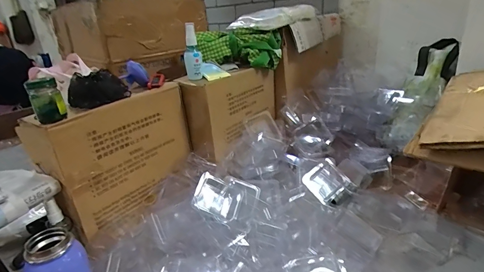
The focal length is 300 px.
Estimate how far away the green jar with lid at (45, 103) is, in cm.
47.8
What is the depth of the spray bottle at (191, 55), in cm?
67.0
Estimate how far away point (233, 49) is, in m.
0.743
